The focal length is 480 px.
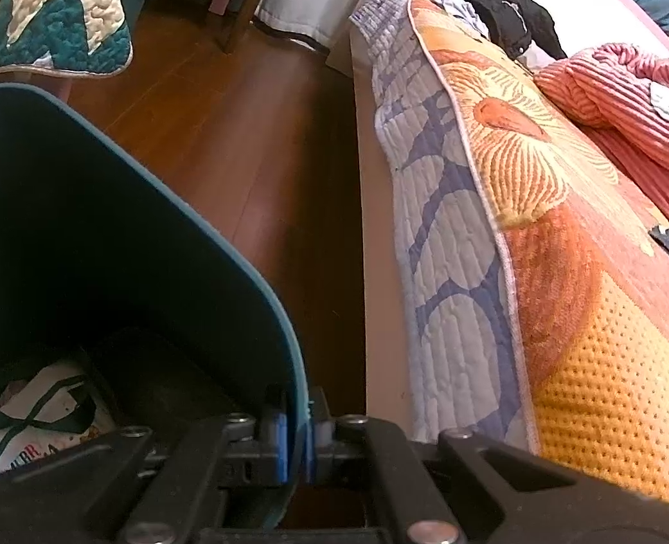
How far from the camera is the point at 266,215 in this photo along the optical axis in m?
0.802

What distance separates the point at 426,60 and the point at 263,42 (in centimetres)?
110.6

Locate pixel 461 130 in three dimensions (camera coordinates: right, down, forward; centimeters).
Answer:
(11.1, -12.2, 39.1)

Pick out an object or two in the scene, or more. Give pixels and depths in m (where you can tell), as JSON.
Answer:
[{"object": "bed", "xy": [593, 265], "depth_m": 0.225}, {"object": "white printed bag", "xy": [40, 426]}]

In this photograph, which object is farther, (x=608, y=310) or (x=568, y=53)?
(x=568, y=53)

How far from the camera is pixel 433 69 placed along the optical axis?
54.9 centimetres

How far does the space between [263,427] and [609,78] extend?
2.191ft

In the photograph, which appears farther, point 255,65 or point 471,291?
point 255,65

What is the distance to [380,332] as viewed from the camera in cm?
41.1

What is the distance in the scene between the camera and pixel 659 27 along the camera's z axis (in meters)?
1.430

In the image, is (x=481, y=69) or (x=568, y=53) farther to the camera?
(x=568, y=53)

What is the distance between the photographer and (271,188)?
869mm

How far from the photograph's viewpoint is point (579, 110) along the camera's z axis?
0.612 metres

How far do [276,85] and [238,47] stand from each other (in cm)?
24.6

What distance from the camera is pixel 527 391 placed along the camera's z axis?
207mm

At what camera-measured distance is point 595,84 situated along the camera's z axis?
560 mm

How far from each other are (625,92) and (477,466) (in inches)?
24.80

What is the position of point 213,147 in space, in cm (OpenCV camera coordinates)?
(-22.9, -23.9, 87.3)
